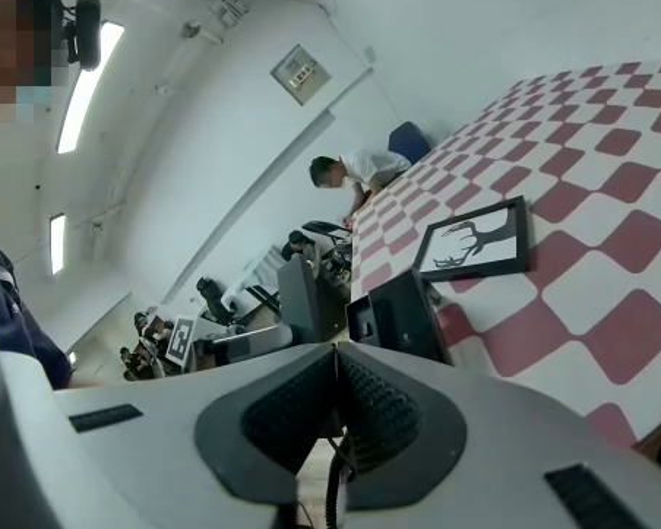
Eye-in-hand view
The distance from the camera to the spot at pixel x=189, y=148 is 94 inches.
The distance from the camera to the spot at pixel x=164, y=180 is 104 inches.
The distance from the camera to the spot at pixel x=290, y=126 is 87 inches.
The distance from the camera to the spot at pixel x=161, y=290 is 152 inches.
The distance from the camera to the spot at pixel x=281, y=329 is 9 inches.
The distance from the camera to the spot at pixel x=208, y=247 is 128 inches.
